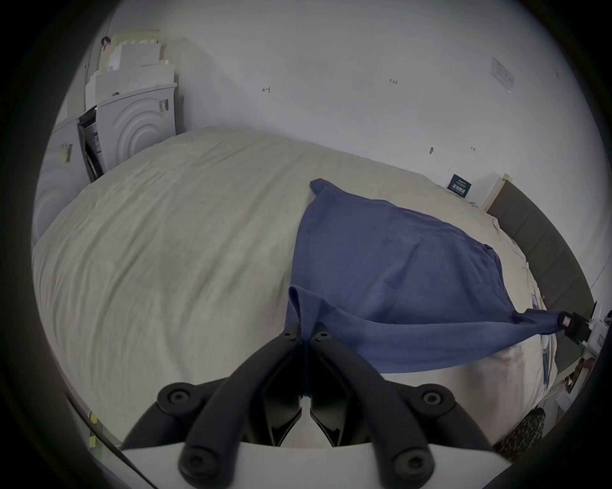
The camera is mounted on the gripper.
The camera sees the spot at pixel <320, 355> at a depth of 2.8 inches.
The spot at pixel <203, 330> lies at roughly 7.1 inches from the camera.
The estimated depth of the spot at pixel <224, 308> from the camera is 8.2 inches.
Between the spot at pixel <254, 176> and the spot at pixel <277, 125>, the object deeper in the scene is the spot at pixel <277, 125>.
